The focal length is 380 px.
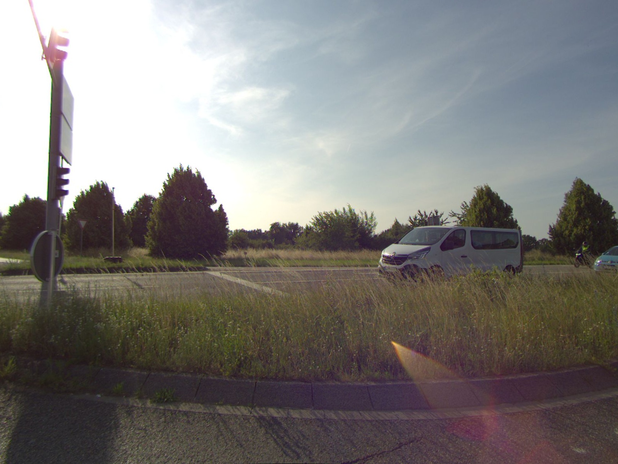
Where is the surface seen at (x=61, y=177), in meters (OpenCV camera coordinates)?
(-8.62, -1.83, 12.91)

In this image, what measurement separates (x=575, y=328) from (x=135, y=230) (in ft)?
179

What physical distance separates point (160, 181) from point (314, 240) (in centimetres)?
2150

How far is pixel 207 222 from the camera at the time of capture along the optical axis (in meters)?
31.4

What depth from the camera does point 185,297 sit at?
5.49 m

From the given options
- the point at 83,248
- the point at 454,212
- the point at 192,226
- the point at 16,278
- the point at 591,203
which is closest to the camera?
the point at 16,278

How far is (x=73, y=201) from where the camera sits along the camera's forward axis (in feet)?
130

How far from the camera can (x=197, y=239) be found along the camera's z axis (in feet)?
101

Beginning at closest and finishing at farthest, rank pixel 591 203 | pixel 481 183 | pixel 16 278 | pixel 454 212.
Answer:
pixel 16 278 → pixel 481 183 → pixel 591 203 → pixel 454 212

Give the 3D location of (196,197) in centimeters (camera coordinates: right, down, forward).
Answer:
(-935, -273, 3112)

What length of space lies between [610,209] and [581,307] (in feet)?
170

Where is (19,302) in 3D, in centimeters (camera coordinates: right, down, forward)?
(-391, 92, 496)

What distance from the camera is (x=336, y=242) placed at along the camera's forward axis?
44773mm

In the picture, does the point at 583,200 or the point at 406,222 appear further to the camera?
the point at 406,222

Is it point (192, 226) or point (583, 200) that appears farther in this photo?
point (583, 200)

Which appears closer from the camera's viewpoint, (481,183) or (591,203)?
(481,183)

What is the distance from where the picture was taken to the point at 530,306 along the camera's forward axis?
5.97m

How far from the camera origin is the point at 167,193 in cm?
3067

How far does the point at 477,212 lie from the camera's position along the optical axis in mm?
40566

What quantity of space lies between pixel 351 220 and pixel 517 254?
1586 inches

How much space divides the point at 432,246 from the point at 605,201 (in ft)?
156

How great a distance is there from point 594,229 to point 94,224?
56.5m

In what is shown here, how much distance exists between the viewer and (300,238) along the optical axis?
55.7 m
